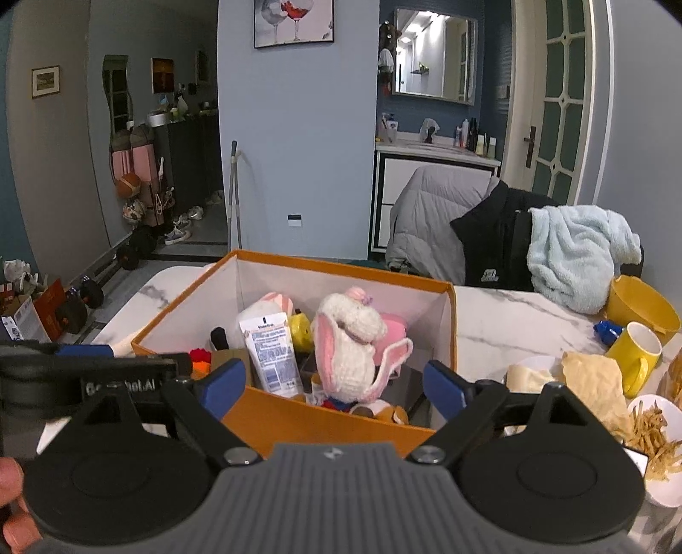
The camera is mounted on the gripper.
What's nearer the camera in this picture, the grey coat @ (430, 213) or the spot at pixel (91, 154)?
It's the grey coat @ (430, 213).
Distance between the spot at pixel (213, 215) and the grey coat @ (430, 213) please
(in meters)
Estimated: 2.58 m.
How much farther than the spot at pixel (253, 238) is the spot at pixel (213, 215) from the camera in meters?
It's 0.93 m farther away.
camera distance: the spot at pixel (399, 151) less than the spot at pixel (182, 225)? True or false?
True
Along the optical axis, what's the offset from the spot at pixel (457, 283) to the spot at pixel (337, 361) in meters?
Something like -0.61 m.
